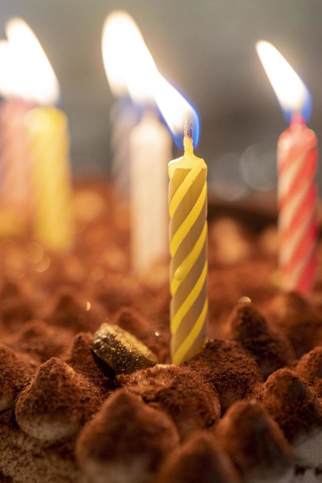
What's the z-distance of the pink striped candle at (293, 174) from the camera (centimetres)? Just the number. 15.1
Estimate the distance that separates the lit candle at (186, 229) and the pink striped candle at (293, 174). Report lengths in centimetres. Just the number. 4.0
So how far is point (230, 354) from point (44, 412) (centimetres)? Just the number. 2.6
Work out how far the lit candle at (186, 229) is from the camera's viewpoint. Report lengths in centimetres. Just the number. 11.6
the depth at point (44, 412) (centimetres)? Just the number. 10.7
